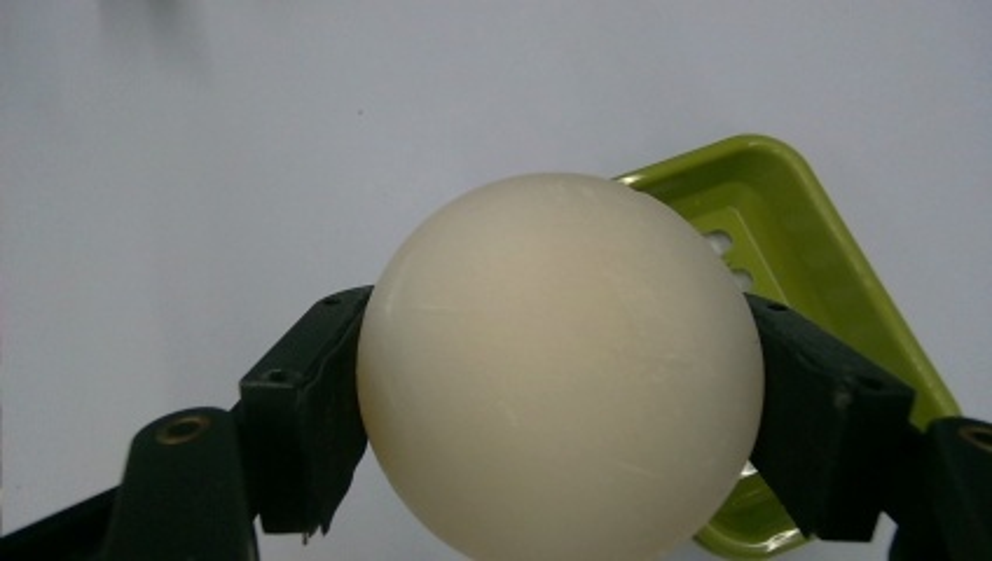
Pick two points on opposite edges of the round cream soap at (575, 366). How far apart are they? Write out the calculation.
True size ≈ 6.3 cm
Opposite edges: (359, 366), (761, 366)
Apparent size = 761 − 359 = 402 px
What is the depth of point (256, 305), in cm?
21.3
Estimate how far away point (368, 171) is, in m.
0.23
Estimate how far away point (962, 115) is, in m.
0.22
